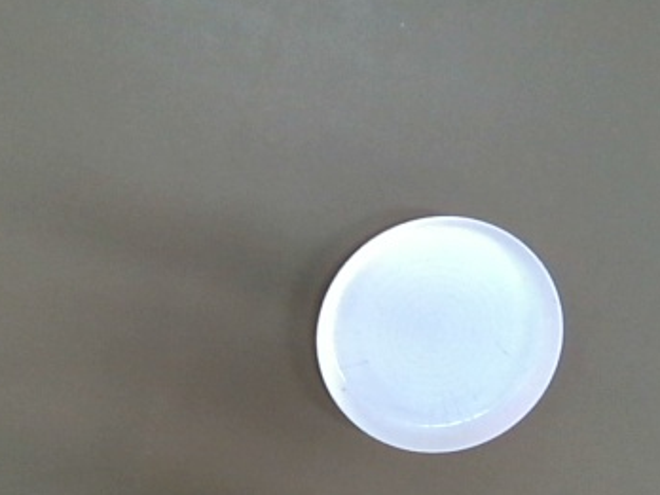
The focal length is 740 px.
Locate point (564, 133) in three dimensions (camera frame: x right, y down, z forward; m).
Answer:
(0.170, -0.082, 0.554)

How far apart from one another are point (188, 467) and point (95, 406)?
89 mm

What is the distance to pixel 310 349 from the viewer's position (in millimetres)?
569

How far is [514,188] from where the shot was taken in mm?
558

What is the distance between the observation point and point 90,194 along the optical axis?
21.16 inches

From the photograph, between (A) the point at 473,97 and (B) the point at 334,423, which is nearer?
(A) the point at 473,97

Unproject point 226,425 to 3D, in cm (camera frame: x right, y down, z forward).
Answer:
(-8.3, 14.3, 57.5)

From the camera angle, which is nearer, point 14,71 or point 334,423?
point 14,71

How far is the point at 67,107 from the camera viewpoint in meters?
0.526

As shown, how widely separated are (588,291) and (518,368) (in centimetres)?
8.0

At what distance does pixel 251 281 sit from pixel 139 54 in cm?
18.3

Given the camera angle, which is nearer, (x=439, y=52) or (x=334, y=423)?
(x=439, y=52)

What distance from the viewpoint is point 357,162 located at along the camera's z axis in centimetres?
54.7

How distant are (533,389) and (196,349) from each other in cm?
26.3

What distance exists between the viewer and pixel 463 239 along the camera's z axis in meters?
0.553

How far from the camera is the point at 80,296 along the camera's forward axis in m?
0.549

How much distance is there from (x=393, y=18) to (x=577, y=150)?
16.6 cm

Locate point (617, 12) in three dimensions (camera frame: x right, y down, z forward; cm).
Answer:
(20.2, -16.5, 54.2)

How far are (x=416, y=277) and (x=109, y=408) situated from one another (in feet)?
0.858

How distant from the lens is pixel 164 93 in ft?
1.737

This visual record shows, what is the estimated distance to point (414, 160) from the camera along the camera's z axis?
549 mm
